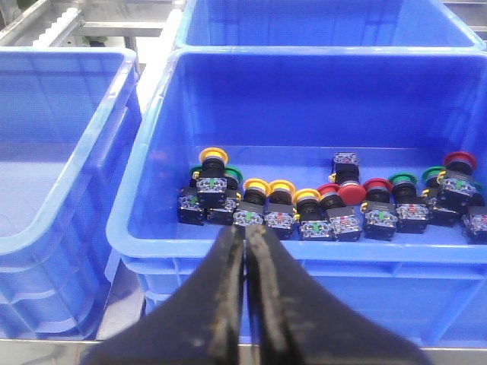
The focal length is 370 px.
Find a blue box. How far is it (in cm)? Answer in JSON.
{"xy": [342, 23], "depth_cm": 77.9}
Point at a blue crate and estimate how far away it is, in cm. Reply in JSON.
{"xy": [70, 112], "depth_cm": 55.8}
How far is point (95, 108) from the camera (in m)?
0.552
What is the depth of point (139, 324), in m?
0.063
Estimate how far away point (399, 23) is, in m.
0.758
